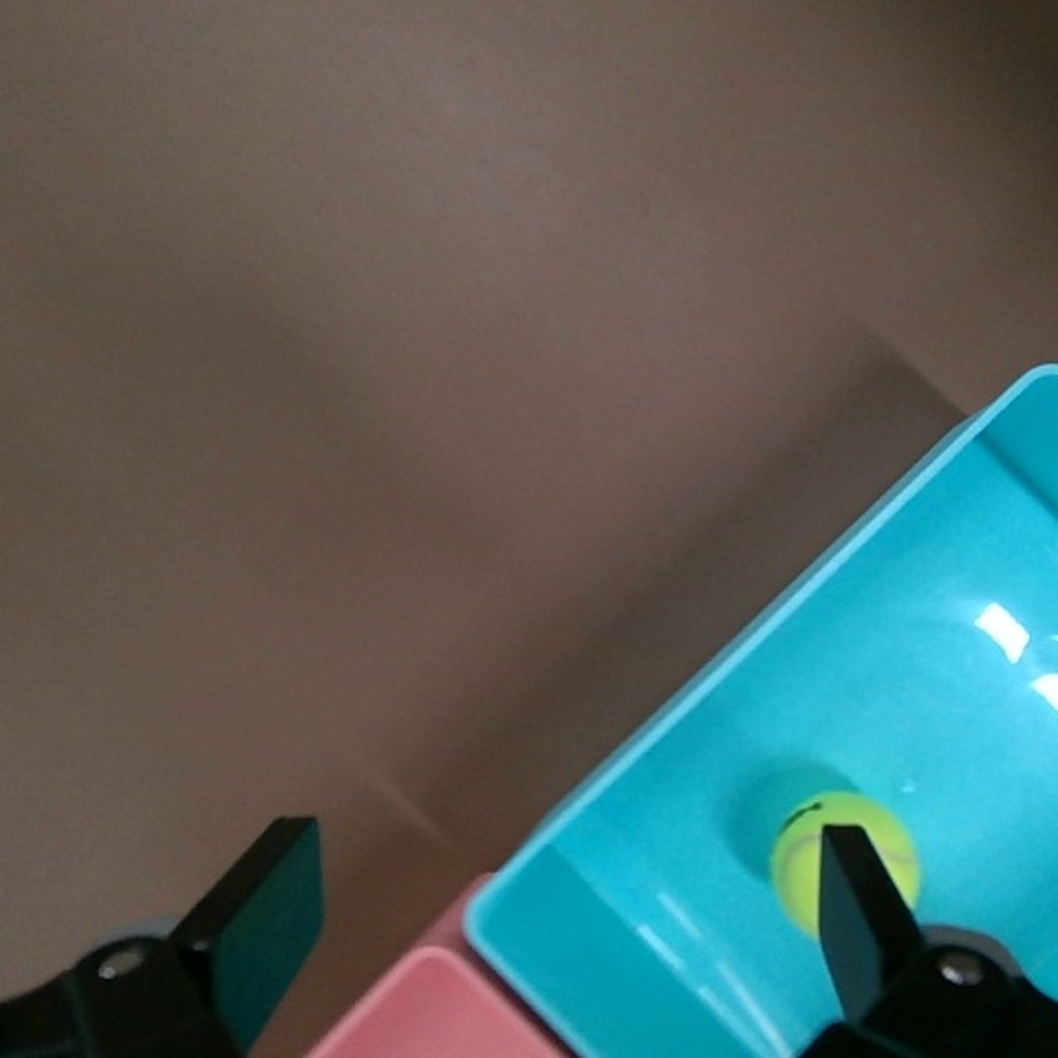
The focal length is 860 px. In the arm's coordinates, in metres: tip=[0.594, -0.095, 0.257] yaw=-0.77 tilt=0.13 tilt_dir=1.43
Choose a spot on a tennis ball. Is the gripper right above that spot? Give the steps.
Tennis ball: at (796, 849)
Going straight down, the gripper lands at: (647, 646)
Offset right in the picture ≈ 0.067 m
Offset up in the picture ≈ -0.083 m
Picture right, in the arm's axes = (cos(yaw), sin(yaw)) = (cos(-0.77), sin(-0.77)) = (0.718, -0.696)
Picture up, in the arm's axes = (-sin(yaw), cos(yaw)) = (0.696, 0.718)
Move = offset right × picture right + offset up × picture up = 0.067 × (0.718, -0.696) + (-0.083) × (0.696, 0.718) = (-0.010, -0.106) m
Goal = tip + move = (0.594, -0.095) + (-0.010, -0.106) = (0.584, -0.201) m
Length of the move = √((-0.010)² + (-0.106)²) = 0.106 m
Lined up (within 0.02 m)? 0.106 ≥ 0.02, so no
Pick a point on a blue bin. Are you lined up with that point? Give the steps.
Blue bin: at (1041, 655)
Going straight down, the gripper lands at: (647, 646)
Offset right in the picture ≈ 0.192 m
Offset up in the picture ≈ -0.006 m
Picture right, in the arm's axes = (cos(yaw), sin(yaw)) = (cos(-0.77), sin(-0.77)) = (0.718, -0.696)
Picture up, in the arm's axes = (-sin(yaw), cos(yaw)) = (0.696, 0.718)
Move = offset right × picture right + offset up × picture up = 0.192 × (0.718, -0.696) + (-0.006) × (0.696, 0.718) = (0.134, -0.138) m
Goal = tip + move = (0.594, -0.095) + (0.134, -0.138) = (0.728, -0.233) m
Length of the move = √(0.134² + (-0.138)²) = 0.192 m
Lined up (within 0.02 m)? 0.192 ≥ 0.02, so no
